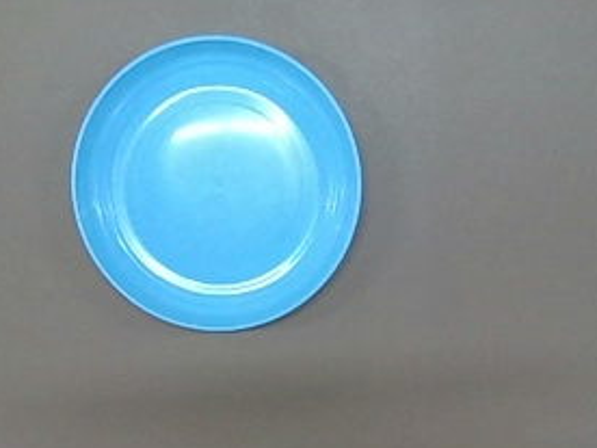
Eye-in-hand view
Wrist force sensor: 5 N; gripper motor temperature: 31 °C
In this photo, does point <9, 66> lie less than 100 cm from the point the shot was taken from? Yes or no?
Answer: Yes.
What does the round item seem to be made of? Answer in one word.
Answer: Plastic
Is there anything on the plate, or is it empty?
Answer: The plate is empty.
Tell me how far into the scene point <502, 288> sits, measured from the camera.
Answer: 60.3 cm.
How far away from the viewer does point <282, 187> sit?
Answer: 59.4 cm.
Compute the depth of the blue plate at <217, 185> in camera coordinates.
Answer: 59.4 cm.
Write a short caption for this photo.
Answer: Blue plate on a grey surface
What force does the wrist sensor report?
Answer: 5 N
